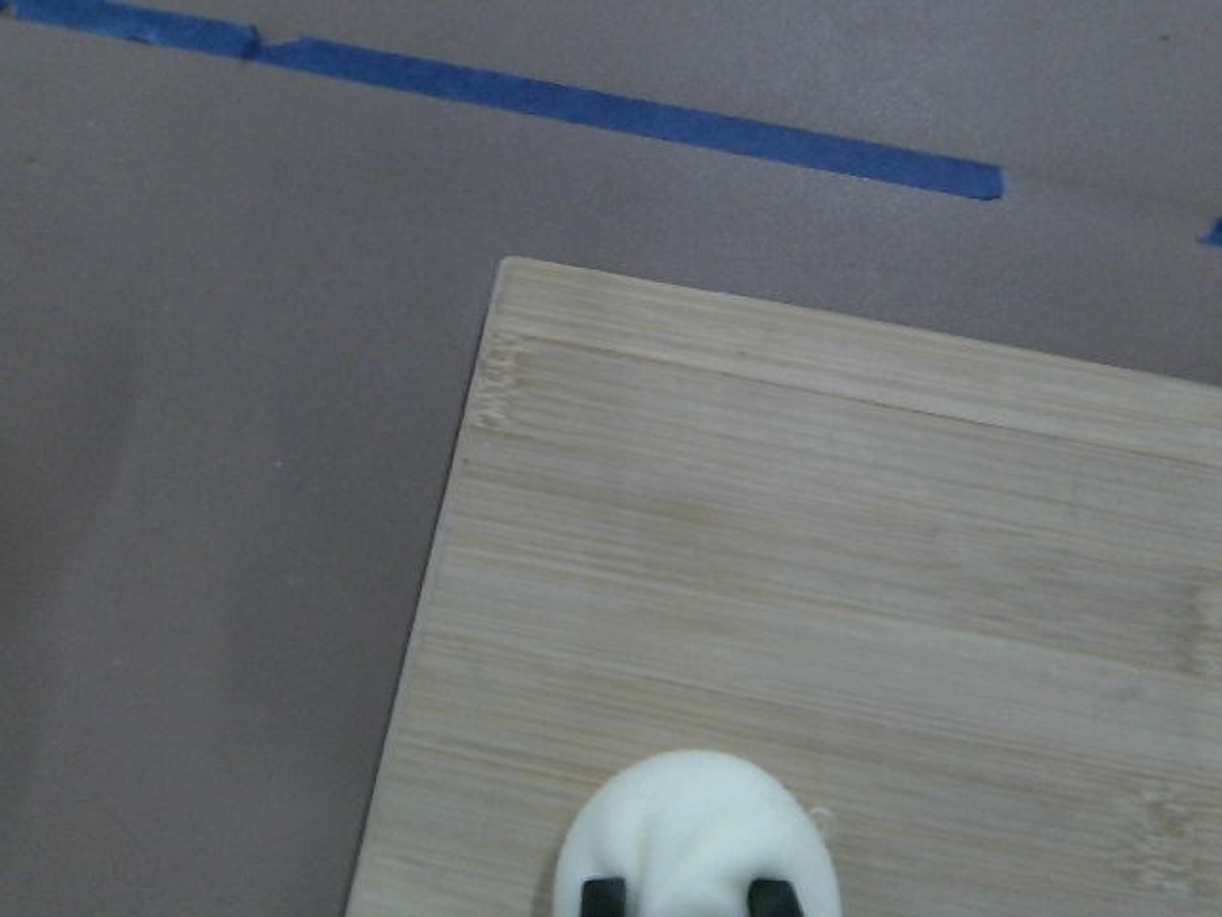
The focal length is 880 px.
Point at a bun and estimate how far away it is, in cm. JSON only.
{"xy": [699, 820], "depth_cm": 16.5}
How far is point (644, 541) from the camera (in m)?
0.19
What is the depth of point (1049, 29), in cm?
23.6
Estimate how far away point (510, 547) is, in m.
0.19
